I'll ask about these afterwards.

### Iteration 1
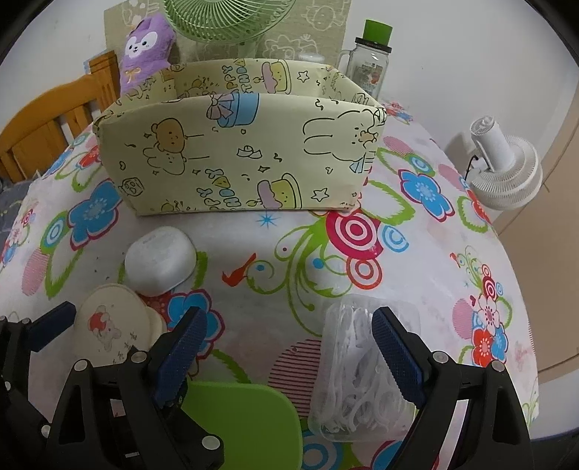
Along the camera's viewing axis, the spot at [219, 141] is 12.2 centimeters out.

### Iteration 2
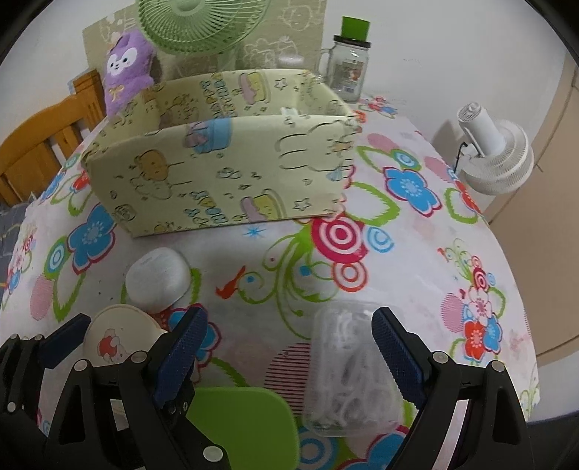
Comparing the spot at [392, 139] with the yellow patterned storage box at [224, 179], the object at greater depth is the spot at [392, 139].
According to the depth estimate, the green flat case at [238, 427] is 9.8 centimeters from the camera.
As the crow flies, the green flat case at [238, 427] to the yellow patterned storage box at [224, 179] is 15.9 centimeters.

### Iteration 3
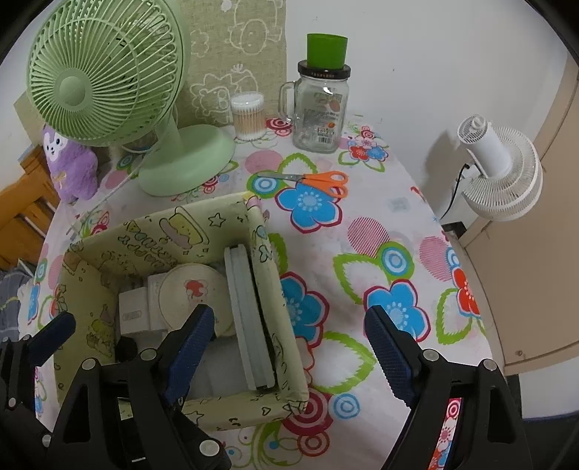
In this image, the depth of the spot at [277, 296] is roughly 12.3 centimeters.
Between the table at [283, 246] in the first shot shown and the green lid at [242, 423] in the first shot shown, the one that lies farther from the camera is the table.
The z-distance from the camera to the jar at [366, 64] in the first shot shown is 31.8 centimeters.

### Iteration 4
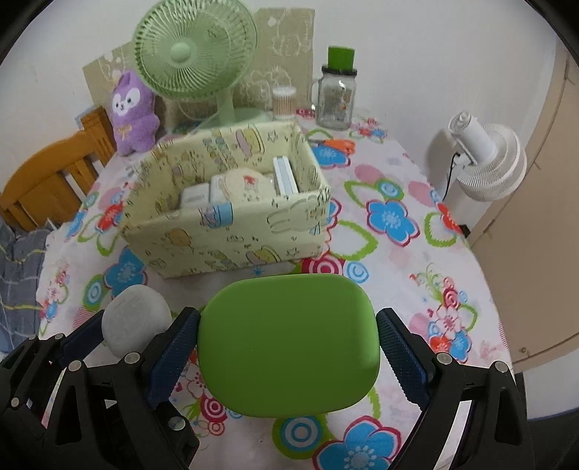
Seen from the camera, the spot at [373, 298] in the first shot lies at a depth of 15.0 centimeters.

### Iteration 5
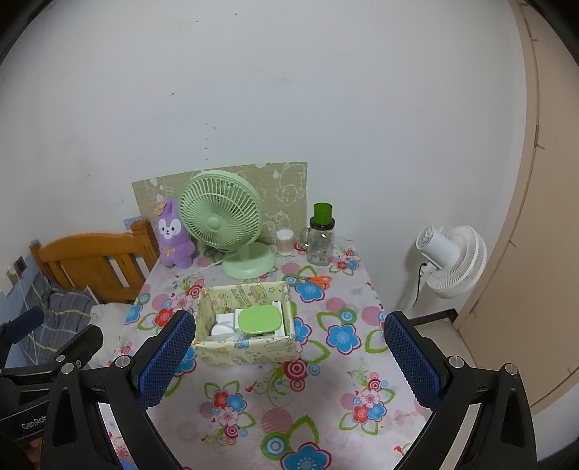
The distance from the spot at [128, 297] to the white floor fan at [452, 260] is 134.8 centimeters.
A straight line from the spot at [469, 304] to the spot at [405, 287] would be 56.3 centimeters long.
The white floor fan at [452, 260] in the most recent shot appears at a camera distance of 65.4 centimeters.
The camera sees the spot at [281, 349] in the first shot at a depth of 12.5 centimeters.
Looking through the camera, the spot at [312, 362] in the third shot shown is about 18.4 centimeters away.
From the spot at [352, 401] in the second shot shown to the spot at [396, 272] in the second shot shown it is 11.1 centimeters.
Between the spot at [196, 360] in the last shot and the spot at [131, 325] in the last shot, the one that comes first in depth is the spot at [196, 360] in the last shot.
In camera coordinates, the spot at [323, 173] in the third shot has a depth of 31.5 centimeters.
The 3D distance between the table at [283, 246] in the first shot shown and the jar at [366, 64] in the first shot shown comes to 38.7 centimeters.
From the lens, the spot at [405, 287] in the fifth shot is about 99.4 centimeters away.
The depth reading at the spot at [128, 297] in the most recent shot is 83.5 centimeters.
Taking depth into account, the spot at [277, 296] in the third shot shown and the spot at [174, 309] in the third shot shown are 10.4 centimeters apart.
